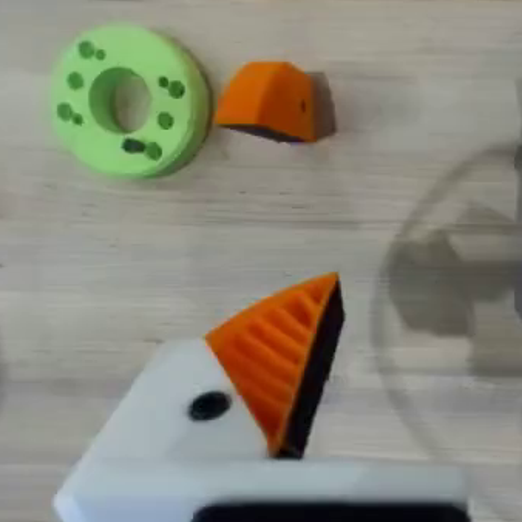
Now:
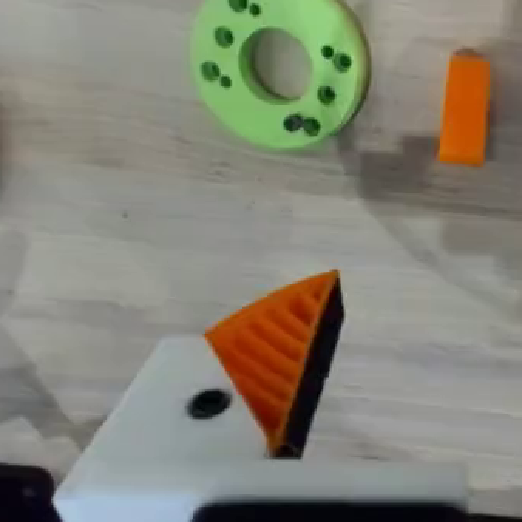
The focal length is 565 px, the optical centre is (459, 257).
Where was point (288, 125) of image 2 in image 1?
[126, 148]
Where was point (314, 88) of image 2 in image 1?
[154, 115]
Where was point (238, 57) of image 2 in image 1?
[88, 97]
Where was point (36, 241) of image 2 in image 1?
out of view
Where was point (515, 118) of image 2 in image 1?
[348, 130]
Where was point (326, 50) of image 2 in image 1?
[162, 80]
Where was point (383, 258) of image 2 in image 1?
[242, 284]
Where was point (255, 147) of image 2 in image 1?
[116, 185]
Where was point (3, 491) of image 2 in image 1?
out of view
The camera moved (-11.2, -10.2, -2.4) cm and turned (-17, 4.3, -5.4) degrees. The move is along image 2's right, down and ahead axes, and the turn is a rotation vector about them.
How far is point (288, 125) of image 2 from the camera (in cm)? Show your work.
Same point in image 1: (126, 148)
Lens distortion: small
With the camera's turn undone = (126, 148) rotated by (17, -4.3, 5.4) degrees = (42, -95)
Parallax in x = 42 − 288 = -246 px
Pixels from centre = 42 − 459 = -417 px
Depth = (focal length × move right − pixels from centre × move ahead) / parallax = (565 × (-11.2) − (-417) × (-2.4)) / (-246) = (-6328 − 1000.8) / (-246) = -7328.8 / (-246) = 29.8 cm
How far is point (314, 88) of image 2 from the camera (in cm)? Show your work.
Same point in image 1: (154, 115)
Lens distortion: small
With the camera's turn undone = (154, 115) rotated by (17, -4.3, 5.4) degrees = (73, -135)
Parallax in x = 73 − 314 = -241 px
Pixels from centre = 73 − 459 = -386 px
Depth = (focal length × move right − pixels from centre × move ahead) / parallax = (565 × (-11.2) − (-386) × (-2.4)) / (-241) = (-6328 − 926.4) / (-241) = -7254.4 / (-241) = 30.1 cm
